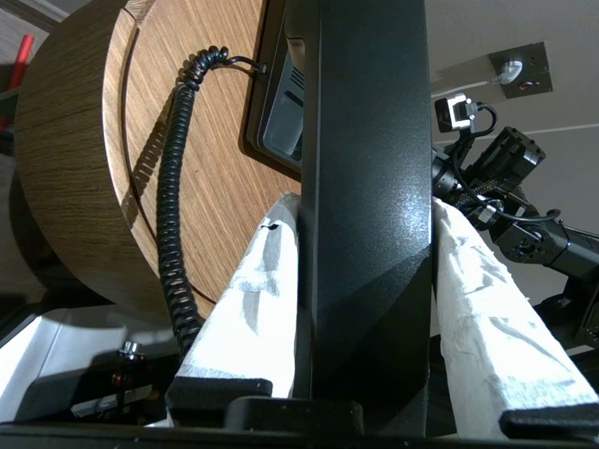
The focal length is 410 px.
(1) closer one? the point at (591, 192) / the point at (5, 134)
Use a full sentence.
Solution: The point at (591, 192) and the point at (5, 134) differ in depth, and the closer of them is the point at (5, 134).
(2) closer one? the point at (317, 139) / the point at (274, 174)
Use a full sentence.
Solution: The point at (317, 139) and the point at (274, 174) differ in depth, and the closer of them is the point at (317, 139).
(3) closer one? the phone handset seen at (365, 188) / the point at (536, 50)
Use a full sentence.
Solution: The phone handset seen at (365, 188) and the point at (536, 50) differ in depth, and the closer of them is the phone handset seen at (365, 188).
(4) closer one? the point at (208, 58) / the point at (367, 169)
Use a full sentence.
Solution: The point at (208, 58) and the point at (367, 169) differ in depth, and the closer of them is the point at (367, 169).
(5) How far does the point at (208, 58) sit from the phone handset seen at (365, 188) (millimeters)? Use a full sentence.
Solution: The Euclidean distance from the phone handset seen at (365, 188) to the point at (208, 58) measures 299 millimetres.
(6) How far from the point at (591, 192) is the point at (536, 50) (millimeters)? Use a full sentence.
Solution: In the real scene, the point at (536, 50) and the point at (591, 192) are separated by 391 millimetres, point to point.
